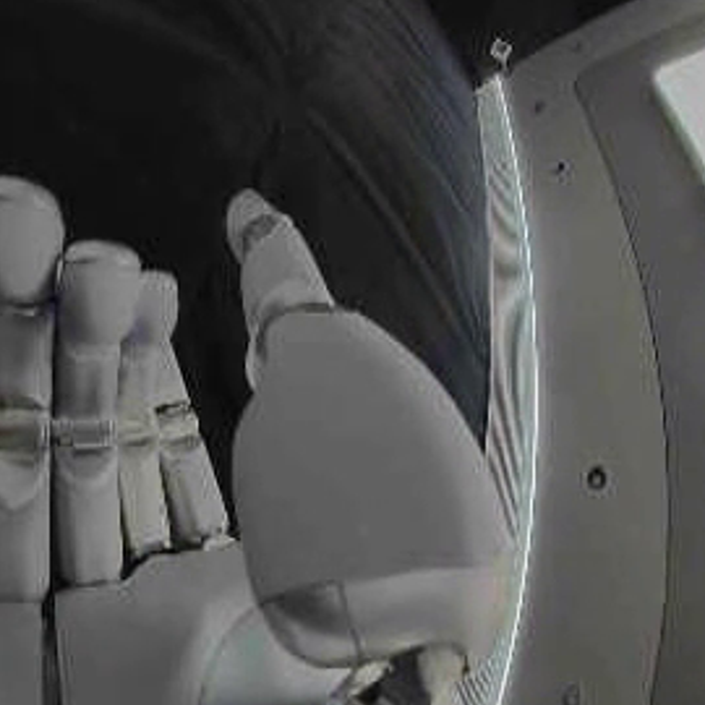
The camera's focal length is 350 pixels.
In the actual world, the surface at (486,184) is how far from the surface at (392,48)?
=> 3.2 feet.
is the surface at (343,63) nearer to camera compared to the surface at (392,48)
=> Yes.
Does the surface at (486,184) or the surface at (61,37) sit farther from the camera?
=> The surface at (486,184).
Quick one: depth of the surface at (541,215)?
=> 6.1 feet.
